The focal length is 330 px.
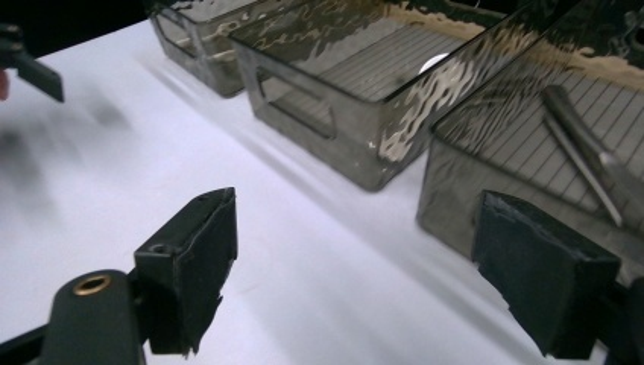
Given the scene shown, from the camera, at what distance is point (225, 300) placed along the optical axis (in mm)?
192

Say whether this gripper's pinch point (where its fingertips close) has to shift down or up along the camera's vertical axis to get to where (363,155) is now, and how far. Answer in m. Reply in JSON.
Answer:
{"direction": "up", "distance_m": 0.024}

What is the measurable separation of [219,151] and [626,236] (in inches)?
10.20

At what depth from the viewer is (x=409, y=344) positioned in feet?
0.548

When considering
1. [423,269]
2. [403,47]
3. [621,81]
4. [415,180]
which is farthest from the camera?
[403,47]

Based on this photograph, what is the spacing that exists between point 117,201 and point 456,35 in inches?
14.96

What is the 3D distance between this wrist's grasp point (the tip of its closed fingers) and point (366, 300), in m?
0.094

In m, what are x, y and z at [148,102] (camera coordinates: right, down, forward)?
(-0.182, -0.083, 0.344)

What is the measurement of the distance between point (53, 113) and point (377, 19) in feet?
1.262

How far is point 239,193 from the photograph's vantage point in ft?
0.810

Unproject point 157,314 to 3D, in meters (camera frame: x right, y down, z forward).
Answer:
(-0.032, 0.026, 0.065)

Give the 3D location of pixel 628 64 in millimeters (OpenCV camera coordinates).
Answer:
(265, -102, 284)

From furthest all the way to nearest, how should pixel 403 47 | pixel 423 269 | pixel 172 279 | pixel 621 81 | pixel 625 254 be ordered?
pixel 403 47 → pixel 621 81 → pixel 423 269 → pixel 625 254 → pixel 172 279

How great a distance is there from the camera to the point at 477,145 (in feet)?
0.760

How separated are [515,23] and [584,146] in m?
0.105

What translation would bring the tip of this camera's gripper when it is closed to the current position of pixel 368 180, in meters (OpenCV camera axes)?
(0.023, -0.008, 0.115)

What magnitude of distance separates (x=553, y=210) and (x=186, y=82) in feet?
1.171

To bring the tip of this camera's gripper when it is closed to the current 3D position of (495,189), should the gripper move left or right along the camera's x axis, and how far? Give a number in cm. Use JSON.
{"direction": "right", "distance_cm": 7.0}

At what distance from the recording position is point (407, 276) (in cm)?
19.1

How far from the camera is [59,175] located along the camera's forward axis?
0.280 metres

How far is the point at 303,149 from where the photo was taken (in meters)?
0.271

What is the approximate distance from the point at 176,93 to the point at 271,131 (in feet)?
0.443

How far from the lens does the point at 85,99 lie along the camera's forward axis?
36.2cm

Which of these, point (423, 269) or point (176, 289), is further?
point (423, 269)

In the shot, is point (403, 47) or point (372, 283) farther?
point (403, 47)

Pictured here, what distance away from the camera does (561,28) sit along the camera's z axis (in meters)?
0.238

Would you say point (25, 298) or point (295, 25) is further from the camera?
point (295, 25)
